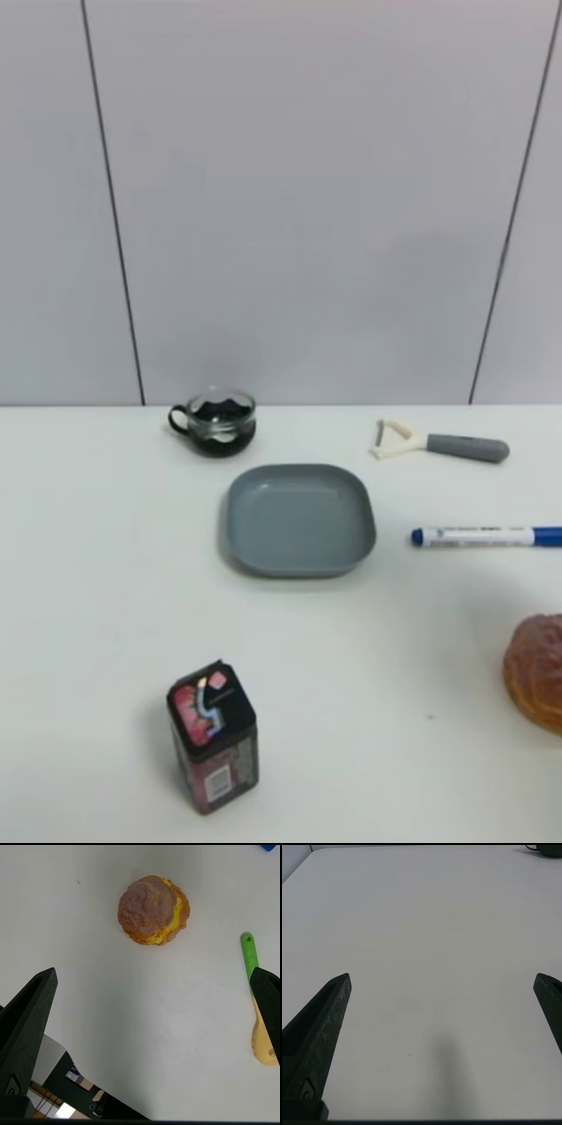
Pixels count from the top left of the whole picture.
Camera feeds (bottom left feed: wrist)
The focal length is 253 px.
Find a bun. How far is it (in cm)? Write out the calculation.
Position in the image: (153, 910)
Endpoints: (128, 936), (176, 886)
Apparent size = √((176 - 128)² + (936 - 886)²) = 69 px
Real size ≈ 7.2 cm
Depth = focal length · real size / apparent size = 253 · 7.2 / 69 = 26.4 cm
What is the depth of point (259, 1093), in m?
0.350
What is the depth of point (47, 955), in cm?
32.9
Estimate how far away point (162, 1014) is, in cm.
33.5
